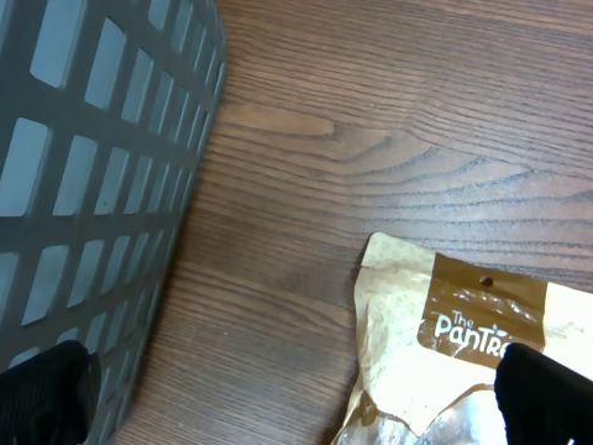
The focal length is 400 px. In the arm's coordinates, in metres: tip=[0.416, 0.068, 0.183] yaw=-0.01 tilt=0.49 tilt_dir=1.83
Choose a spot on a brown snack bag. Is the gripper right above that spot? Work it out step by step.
Brown snack bag: pixel (446, 309)
Where the gripper would land: (320, 277)
Error right in the picture ≈ 0.077 m
Error up in the picture ≈ -0.014 m
Picture right, in the arm's axes = (cos(yaw), sin(yaw)) = (cos(-0.01), sin(-0.01)) = (1.000, -0.010)
Picture up, in the arm's axes = (-sin(yaw), cos(yaw)) = (0.010, 1.000)
Move = error right × picture right + error up × picture up = 0.077 × (1.000, -0.010) + (-0.014) × (0.010, 1.000) = (0.077, -0.015) m
Target = tip + move = (0.416, 0.068) + (0.077, -0.015) = (0.493, 0.053) m
Distance to move = √(0.077² + (-0.015)²) = 0.078 m
Lined up (within 0.02 m)? 0.078 ≥ 0.02, so no
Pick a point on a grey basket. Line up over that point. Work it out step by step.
Grey basket: pixel (53, 93)
Where the gripper would land: (320, 277)
Error right in the picture ≈ -0.066 m
Error up in the picture ≈ 0.069 m
Picture right, in the arm's axes = (cos(yaw), sin(yaw)) = (cos(-0.01), sin(-0.01)) = (1.000, -0.010)
Picture up, in the arm's axes = (-sin(yaw), cos(yaw)) = (0.010, 1.000)
Move = error right × picture right + error up × picture up = -0.066 × (1.000, -0.010) + 0.069 × (0.010, 1.000) = (-0.065, 0.070) m
Target = tip + move = (0.416, 0.068) + (-0.065, 0.070) = (0.351, 0.138) m
Distance to move = √((-0.065)² + 0.070²) = 0.096 m
Already lined up (within 0.02 m)? 0.096 ≥ 0.02, so no
